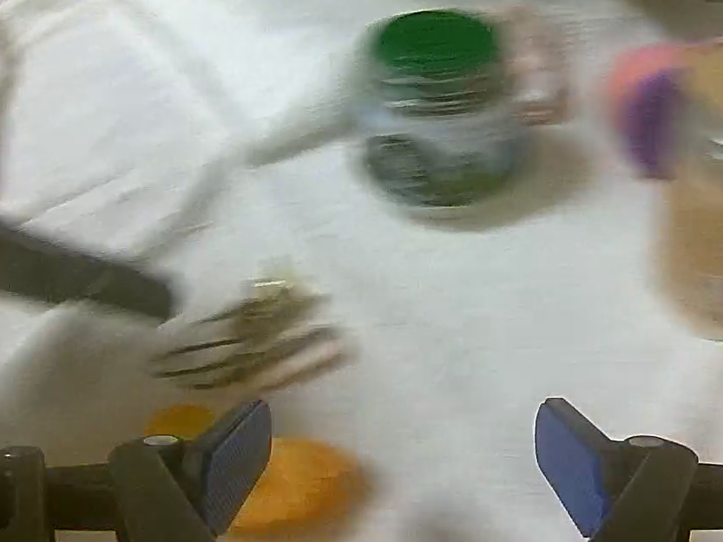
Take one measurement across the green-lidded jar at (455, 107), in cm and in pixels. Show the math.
Real size ~ 7.0 cm
Opposite edges: (358, 120), (513, 100)
Size in pixels = sqrt((513 - 358)**2 + (120 - 100)**2) = 156 px
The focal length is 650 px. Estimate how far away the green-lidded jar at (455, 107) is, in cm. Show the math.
Distance from the camera = focal length * real size / size in pixels = 650 * 7.0 / 156 = 29.2 cm
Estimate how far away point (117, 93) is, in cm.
43.4
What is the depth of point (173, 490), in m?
0.075
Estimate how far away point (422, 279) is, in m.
0.284
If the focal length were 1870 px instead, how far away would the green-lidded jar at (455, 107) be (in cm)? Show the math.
Distance from the camera = focal length * real size / size in pixels = 1870 * 7.0 / 156 = 83.9 cm
